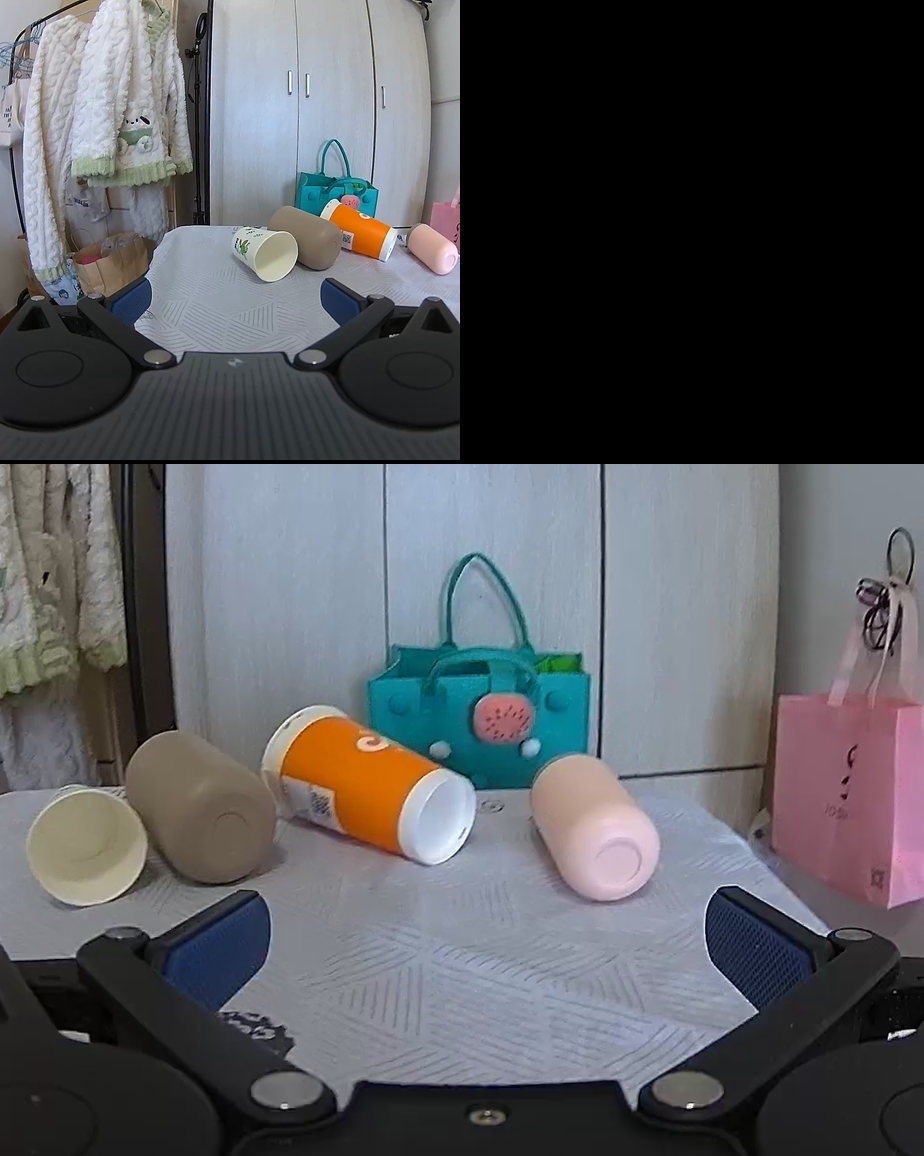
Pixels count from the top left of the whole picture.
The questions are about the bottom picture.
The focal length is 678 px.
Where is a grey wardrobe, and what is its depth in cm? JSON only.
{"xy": [468, 473], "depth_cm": 97.3}
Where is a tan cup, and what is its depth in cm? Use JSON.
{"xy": [200, 809], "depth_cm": 34.8}
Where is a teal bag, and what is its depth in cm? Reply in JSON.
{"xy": [482, 714], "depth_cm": 84.3}
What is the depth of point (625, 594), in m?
1.060
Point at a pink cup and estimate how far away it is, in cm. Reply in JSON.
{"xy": [595, 829], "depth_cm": 35.2}
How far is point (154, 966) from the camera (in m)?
0.083
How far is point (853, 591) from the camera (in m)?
0.915
